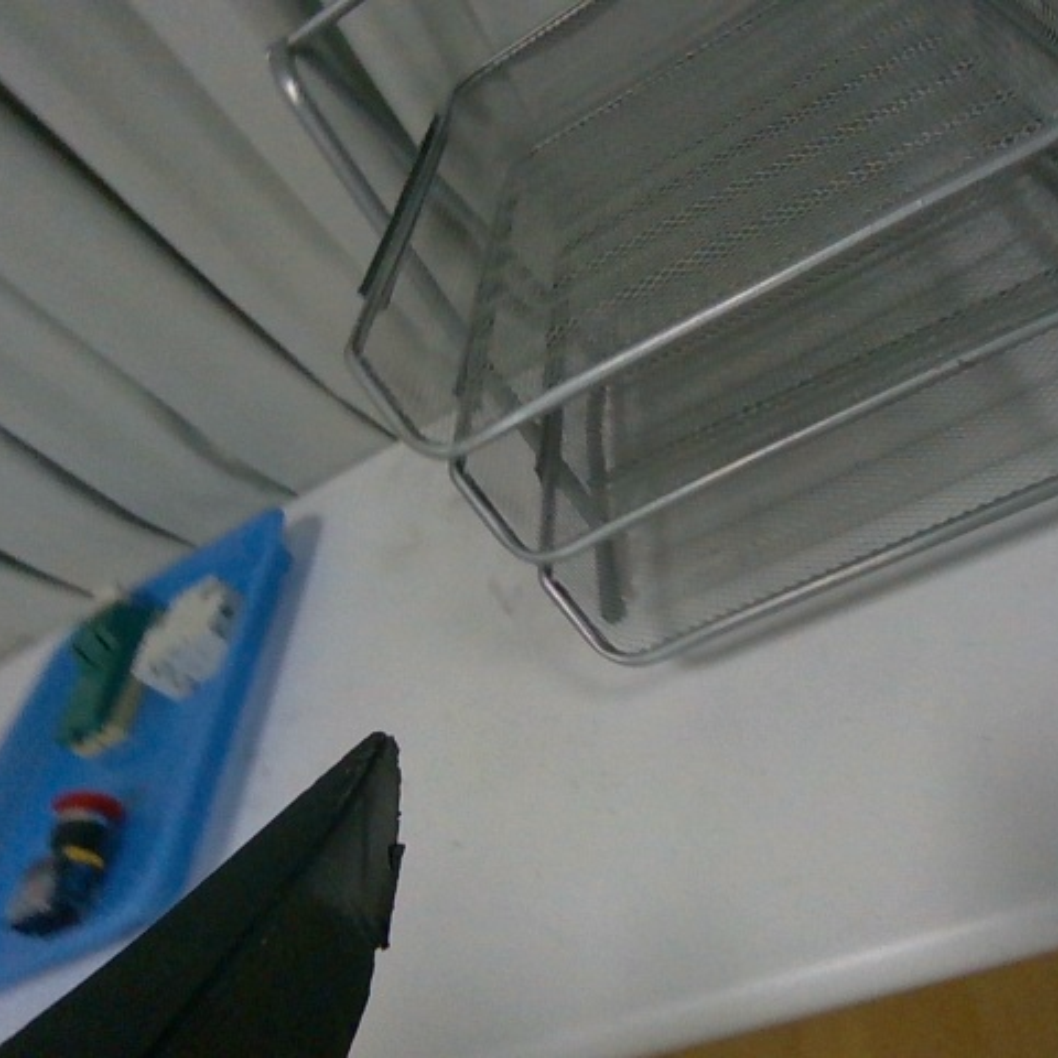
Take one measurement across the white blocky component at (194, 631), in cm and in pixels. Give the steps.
Real span ≈ 8.8 cm
Opposite edges: (156, 689), (226, 584)
Apparent span = √((226 − 156)² + (689 − 584)²) = 126 px
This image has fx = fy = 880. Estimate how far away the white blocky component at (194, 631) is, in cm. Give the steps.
Distance = focal length × real span / apparent span = 880 × 8.8 / 126 = 61.5 cm
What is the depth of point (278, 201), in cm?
54.5
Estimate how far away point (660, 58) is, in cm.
51.1
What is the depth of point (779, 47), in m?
0.512
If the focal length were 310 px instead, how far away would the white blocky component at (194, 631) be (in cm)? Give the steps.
Distance = focal length × real span / apparent span = 310 × 8.8 / 126 = 21.7 cm
